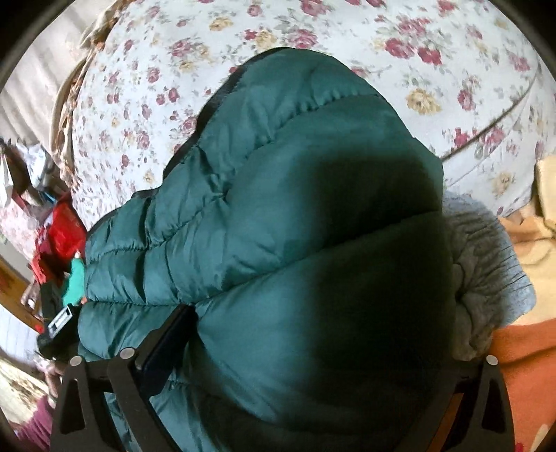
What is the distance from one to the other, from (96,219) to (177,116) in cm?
53.2

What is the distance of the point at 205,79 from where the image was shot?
0.175 m

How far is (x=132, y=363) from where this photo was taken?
59 millimetres

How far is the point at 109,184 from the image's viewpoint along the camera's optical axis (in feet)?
1.181

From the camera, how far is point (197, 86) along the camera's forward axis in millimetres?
181

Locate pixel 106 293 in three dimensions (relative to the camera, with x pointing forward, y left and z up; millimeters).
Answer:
(126, 138, -37)

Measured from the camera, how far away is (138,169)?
27.6 centimetres

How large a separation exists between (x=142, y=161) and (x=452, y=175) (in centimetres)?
38.7

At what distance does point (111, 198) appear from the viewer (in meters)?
0.385

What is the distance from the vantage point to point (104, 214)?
44.1 centimetres

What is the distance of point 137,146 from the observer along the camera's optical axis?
0.257 m

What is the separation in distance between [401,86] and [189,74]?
22.3 centimetres

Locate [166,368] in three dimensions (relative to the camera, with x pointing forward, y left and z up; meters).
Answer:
(0.072, 0.049, -0.052)

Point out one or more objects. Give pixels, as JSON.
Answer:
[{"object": "clothes", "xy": [347, 27]}, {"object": "jacket", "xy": [347, 232]}]
